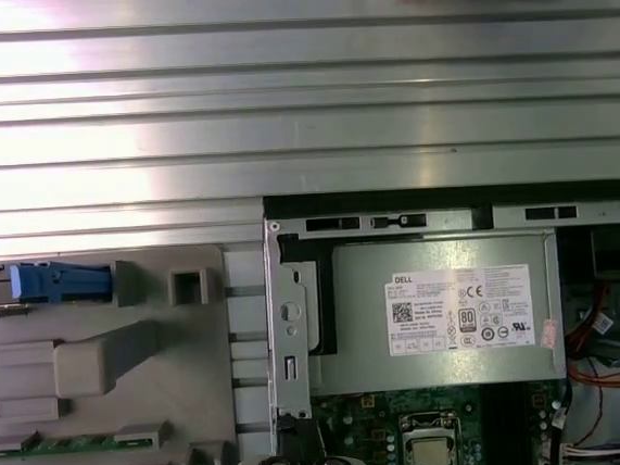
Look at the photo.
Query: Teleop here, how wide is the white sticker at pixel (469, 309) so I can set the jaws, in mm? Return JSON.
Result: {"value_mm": 41}
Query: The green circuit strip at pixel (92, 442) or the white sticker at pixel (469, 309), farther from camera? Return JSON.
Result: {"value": "green circuit strip"}
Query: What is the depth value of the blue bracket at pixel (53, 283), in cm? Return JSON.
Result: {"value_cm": 24.4}
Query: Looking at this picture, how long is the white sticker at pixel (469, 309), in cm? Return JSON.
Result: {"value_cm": 7.7}
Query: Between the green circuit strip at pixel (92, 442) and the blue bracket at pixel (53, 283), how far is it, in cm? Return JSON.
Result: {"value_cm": 17.2}
